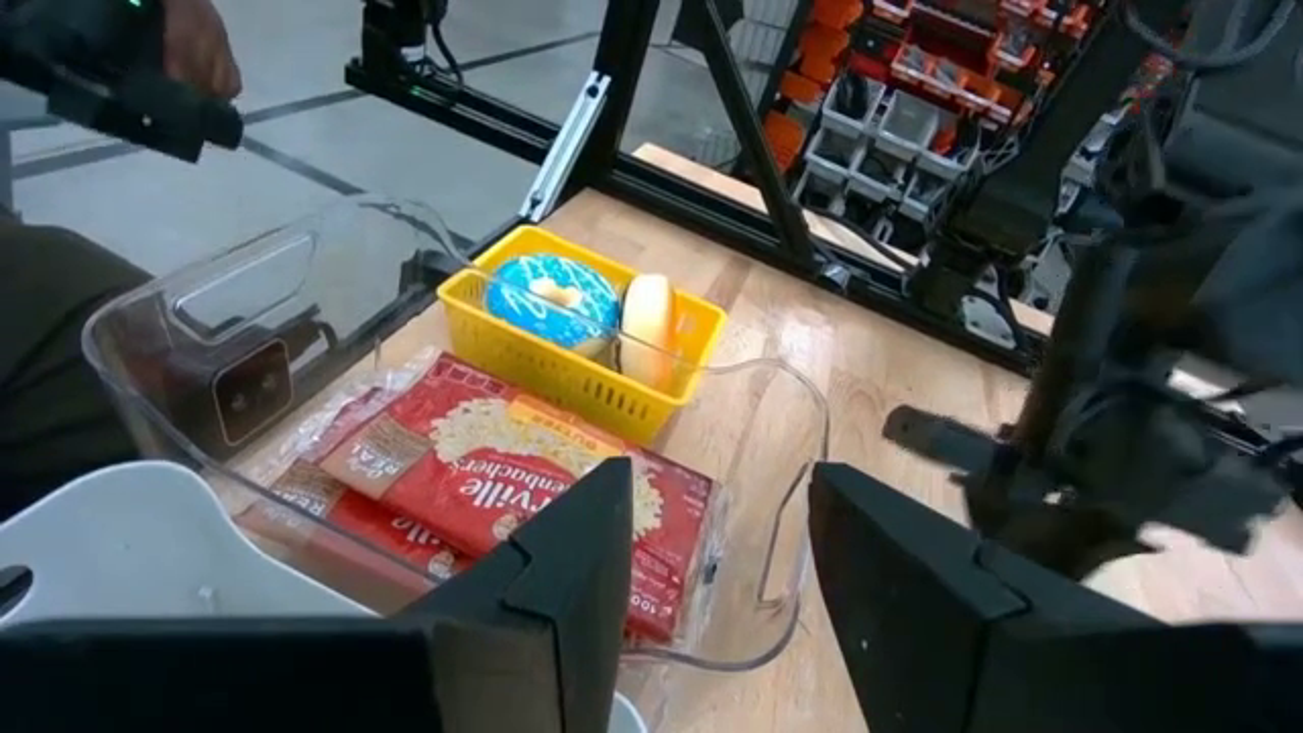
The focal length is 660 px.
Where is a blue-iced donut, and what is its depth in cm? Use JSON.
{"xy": [550, 294], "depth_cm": 38.4}
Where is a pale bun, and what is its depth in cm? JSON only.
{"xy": [644, 363], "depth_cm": 36.7}
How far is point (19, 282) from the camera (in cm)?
52.9
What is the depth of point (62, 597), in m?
0.202
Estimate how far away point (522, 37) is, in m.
3.496
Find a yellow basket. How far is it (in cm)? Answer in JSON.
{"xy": [591, 389], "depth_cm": 36.4}
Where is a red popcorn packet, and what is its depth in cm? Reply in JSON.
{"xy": [469, 455], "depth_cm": 29.3}
